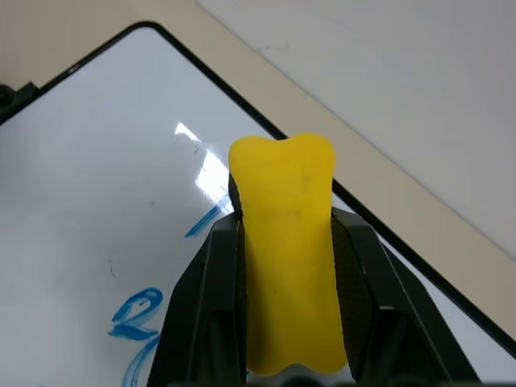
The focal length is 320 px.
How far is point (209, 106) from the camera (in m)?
0.148
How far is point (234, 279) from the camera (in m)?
0.066
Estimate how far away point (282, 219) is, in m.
0.087
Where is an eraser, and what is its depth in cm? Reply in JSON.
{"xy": [289, 243], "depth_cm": 8.6}
